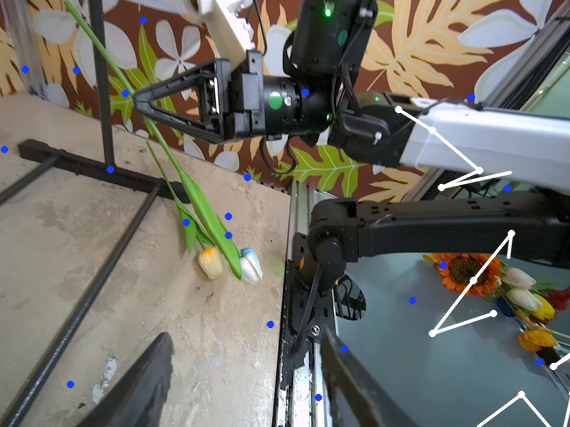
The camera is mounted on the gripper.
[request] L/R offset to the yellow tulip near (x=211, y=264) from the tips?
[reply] 2.3 inches to the left
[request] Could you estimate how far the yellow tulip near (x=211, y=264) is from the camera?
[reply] 14.3 inches
